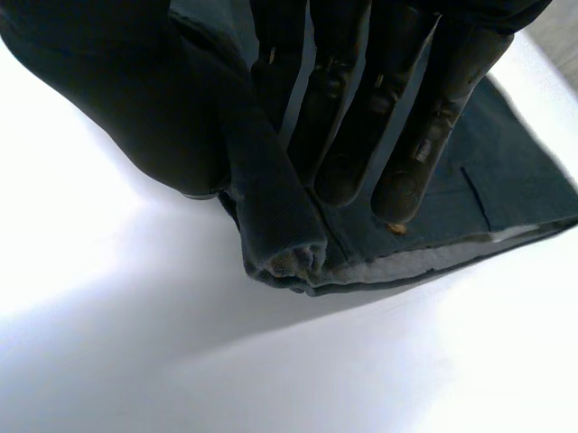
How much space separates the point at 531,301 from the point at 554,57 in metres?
0.54

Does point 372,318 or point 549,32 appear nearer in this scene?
point 372,318

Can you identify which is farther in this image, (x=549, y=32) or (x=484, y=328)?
(x=549, y=32)

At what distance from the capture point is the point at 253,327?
17.9 cm

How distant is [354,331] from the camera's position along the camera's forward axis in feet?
0.66

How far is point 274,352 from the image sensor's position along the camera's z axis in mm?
177

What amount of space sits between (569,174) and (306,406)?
43.5cm

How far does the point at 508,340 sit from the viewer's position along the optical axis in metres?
0.25

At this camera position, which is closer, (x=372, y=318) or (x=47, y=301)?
(x=47, y=301)

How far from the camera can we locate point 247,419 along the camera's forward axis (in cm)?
15.9

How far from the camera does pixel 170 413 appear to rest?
0.15 meters

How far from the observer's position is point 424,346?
8.54 inches

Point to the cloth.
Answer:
[279,225]

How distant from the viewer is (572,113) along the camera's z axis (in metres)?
0.53

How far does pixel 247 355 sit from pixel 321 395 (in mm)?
43

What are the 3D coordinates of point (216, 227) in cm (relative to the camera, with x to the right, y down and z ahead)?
(-3.9, 0.8, 19.8)

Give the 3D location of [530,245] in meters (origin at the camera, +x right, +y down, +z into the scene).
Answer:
(0.219, 0.029, 0.316)

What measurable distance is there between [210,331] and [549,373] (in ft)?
0.80
